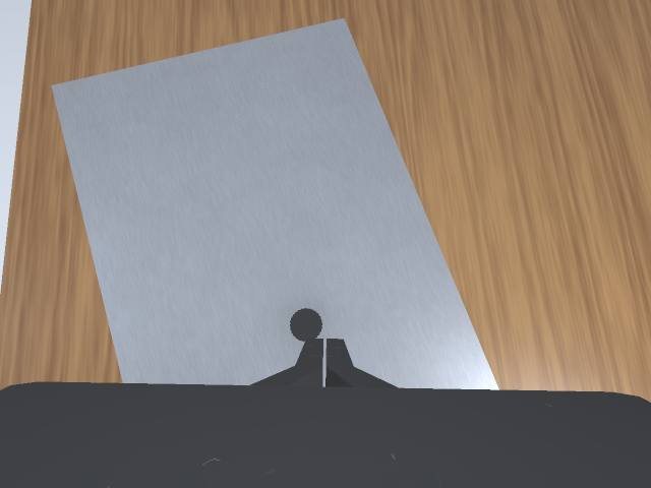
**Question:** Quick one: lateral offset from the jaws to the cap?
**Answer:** left: 0.022 m

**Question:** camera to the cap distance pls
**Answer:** 0.346 m

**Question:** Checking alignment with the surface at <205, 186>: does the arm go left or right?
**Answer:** left

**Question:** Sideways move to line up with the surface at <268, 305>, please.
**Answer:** left: 0.066 m

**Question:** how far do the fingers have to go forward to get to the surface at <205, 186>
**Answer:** 0.300 m

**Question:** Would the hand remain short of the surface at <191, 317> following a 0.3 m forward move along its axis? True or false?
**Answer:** false

